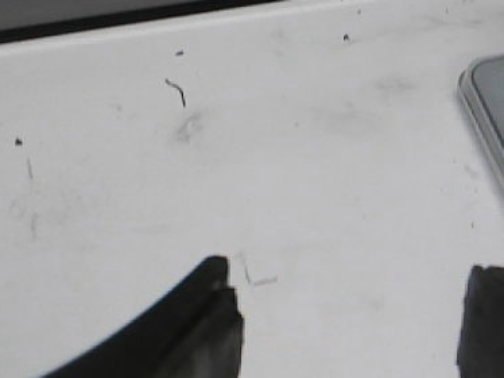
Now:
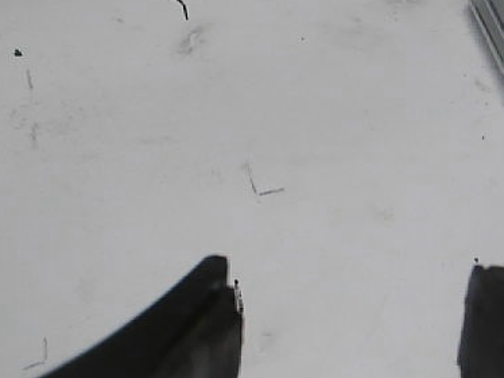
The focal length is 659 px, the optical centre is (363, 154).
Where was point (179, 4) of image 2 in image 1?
[177, 91]
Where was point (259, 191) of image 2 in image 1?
[253, 280]
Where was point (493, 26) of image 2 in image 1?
[481, 115]
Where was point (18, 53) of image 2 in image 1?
[18, 142]
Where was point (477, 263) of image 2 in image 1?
hidden
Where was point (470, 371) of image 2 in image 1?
on the gripper
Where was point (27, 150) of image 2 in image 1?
[25, 242]
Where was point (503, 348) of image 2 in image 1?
on the gripper
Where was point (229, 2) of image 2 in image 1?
[226, 87]
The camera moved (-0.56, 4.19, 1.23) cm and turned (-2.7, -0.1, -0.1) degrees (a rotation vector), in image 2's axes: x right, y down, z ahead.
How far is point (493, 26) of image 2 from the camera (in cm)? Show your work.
Same point in image 1: (481, 115)
Lens distortion: small
Without the rotation = (481, 115) rotated by (2.7, 0.1, 0.1) degrees = (483, 84)
Shift in y = 84 - 26 = 58 px
Pixels from centre = 84 - 154 = -70 px
Depth = (focal length * move down - pixels from centre * move ahead) / shift = (659 * 4.19 - (-70) * 1.23) / 58 = (2761.21 - (-86.1)) / 58 = 2847.31 / 58 = 49.1 cm
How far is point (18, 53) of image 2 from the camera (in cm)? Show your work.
Same point in image 1: (18, 142)
Lens distortion: small
Without the rotation = (18, 142) rotated by (2.7, 0.1, 0.1) degrees = (19, 110)
Shift in y = 110 - 53 = 57 px
Pixels from centre = 110 - 154 = -44 px
Depth = (focal length * move down - pixels from centre * move ahead) / shift = (659 * 4.19 - (-44) * 1.23) / 57 = (2761.21 - (-54.12)) / 57 = 2815.33 / 57 = 49.4 cm
